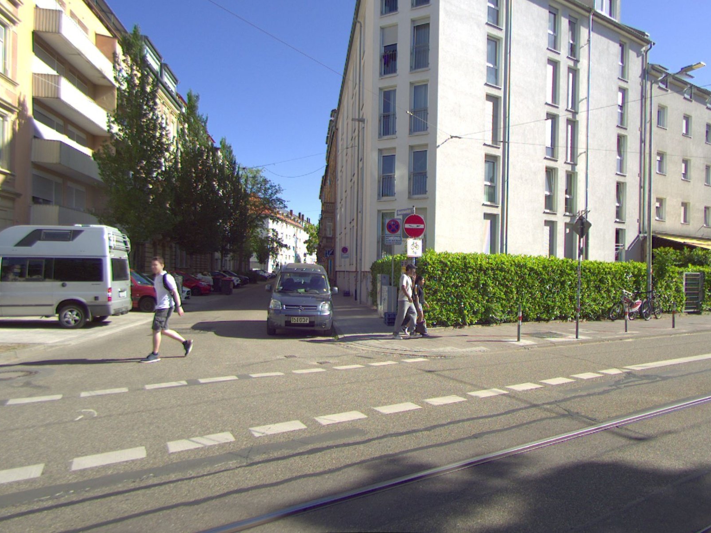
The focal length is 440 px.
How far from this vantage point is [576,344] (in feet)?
31.5

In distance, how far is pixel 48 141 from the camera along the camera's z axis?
794 inches

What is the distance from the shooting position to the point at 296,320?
10509mm

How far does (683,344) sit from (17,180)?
24.5 meters

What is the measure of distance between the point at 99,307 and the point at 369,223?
11300mm

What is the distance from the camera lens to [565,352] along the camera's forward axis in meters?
8.43

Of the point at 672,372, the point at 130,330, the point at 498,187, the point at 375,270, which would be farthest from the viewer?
the point at 498,187

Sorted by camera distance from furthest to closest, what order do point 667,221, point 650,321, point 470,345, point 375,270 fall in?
point 667,221 → point 375,270 → point 650,321 → point 470,345

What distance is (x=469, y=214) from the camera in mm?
19781

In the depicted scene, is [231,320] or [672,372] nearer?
[672,372]

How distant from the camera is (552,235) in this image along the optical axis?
893 inches

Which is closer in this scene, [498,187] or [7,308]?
[7,308]

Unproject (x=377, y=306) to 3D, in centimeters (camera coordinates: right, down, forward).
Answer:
(79, 135, 1535)

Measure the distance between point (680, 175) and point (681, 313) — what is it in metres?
17.5

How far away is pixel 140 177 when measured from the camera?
63.5 ft

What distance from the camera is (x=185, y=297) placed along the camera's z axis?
7942 mm

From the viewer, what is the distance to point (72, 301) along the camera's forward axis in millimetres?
12492

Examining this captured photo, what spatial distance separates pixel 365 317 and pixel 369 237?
23.0ft

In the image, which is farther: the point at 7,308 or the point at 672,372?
the point at 7,308

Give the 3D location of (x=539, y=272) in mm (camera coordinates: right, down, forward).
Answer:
(5755, 169, 13398)

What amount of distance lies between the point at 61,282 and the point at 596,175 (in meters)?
25.4

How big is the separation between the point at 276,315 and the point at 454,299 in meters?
4.82

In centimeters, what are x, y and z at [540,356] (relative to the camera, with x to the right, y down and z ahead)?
(341, 159, 789)
